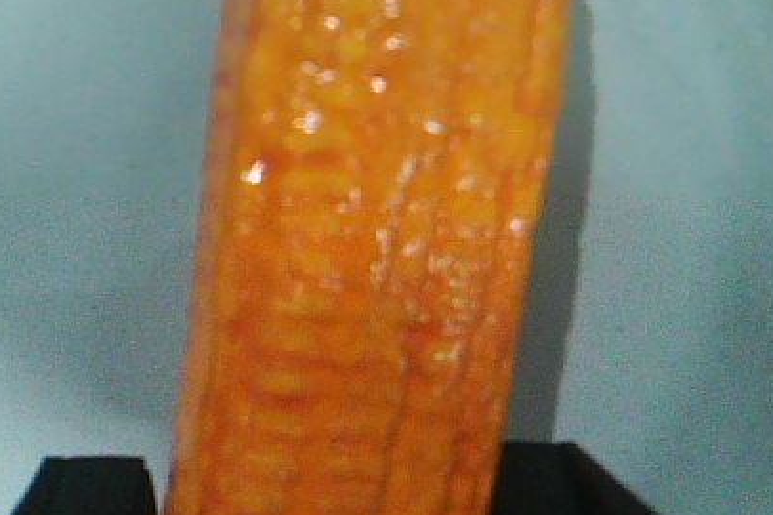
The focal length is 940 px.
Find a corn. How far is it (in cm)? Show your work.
Pixel: (390, 81)
Edge pixels: (196, 272), (522, 310)
Size in pixels = sqrt((522 - 196)^2 + (310 - 272)^2) = 328 px
Real size: about 3.3 cm
Distance = focal length * real size / size in pixels = 940 * 3.3 / 328 = 9.5 cm
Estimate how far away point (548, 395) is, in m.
0.134
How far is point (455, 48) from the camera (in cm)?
8.7
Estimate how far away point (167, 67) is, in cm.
14.1
